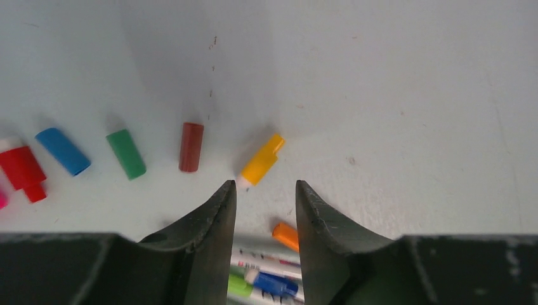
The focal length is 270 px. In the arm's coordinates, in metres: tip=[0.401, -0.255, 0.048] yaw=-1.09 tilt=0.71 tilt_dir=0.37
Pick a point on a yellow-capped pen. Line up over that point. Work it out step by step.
Yellow-capped pen: at (264, 159)
Where the gripper would land: (263, 174)
Gap right in the image ≈ 0.001 m
Gap up in the image ≈ 0.010 m
Image right, in the arm's axes = (cos(yaw), sin(yaw)) = (cos(-1.09), sin(-1.09)) = (0.462, -0.887)
Image up, in the arm's axes = (-sin(yaw), cos(yaw)) = (0.887, 0.462)
Move = gap right · image right + gap up · image up = 0.001 · (0.462, -0.887) + 0.010 · (0.887, 0.462) = (0.009, 0.004) m
New position = tip + move = (0.401, -0.255) + (0.009, 0.004) = (0.410, -0.251) m
Length of the move = √(0.009² + 0.004²) = 0.010 m
Lined up already (within 0.02 m)? 0.010 < 0.02, so yes
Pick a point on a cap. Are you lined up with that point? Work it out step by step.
Cap: at (193, 129)
Where the gripper would land: (263, 174)
Gap right in the image ≈ -0.042 m
Gap up in the image ≈ 0.029 m
Image right, in the arm's axes = (cos(yaw), sin(yaw)) = (cos(-1.09), sin(-1.09)) = (0.462, -0.887)
Image up, in the arm's axes = (-sin(yaw), cos(yaw)) = (0.887, 0.462)
Move = gap right · image right + gap up · image up = -0.042 · (0.462, -0.887) + 0.029 · (0.887, 0.462) = (0.006, 0.051) m
New position = tip + move = (0.401, -0.255) + (0.006, 0.051) = (0.407, -0.204) m
Length of the move = √(0.006² + 0.051²) = 0.051 m
Lined up (within 0.02 m)? 0.051 ≥ 0.02, so no
